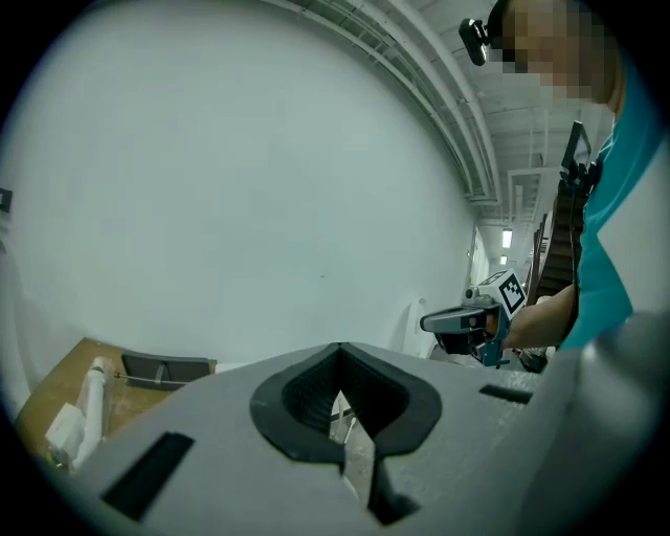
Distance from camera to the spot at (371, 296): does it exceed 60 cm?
Yep
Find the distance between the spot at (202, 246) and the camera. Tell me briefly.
Roughly 42.6 cm.
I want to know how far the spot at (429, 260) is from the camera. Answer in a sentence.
I'd say 128.3 cm.
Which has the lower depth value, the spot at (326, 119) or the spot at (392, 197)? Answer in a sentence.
The closer one is the spot at (326, 119).
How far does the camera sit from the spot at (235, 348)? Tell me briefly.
Looks like 51.4 cm.
